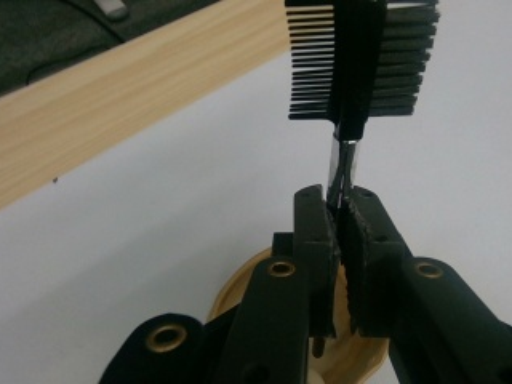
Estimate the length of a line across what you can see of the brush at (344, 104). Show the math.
Actual size ≈ 3.0 cm
Opposite edges: (292, 104), (413, 104)
Size in pixels = 413 - 292 = 121 px
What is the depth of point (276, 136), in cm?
26.3
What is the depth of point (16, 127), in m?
0.26
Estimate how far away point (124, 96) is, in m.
0.28
